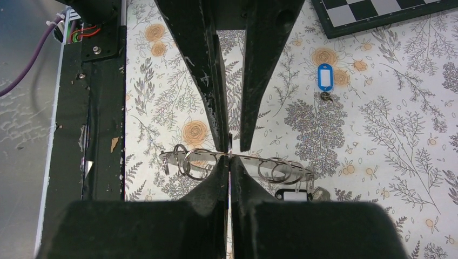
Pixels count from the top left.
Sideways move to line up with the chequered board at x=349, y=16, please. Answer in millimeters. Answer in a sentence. The sideways correction needed to align the end effector with the chequered board is 188 mm to the right.
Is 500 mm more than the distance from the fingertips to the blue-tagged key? Yes
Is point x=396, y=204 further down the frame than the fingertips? Yes.
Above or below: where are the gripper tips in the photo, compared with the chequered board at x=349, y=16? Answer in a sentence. The gripper tips appear below the chequered board at x=349, y=16 in the photo.
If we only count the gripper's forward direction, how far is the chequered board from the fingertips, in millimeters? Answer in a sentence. The approach depth from the fingertips to the chequered board is about 296 mm.
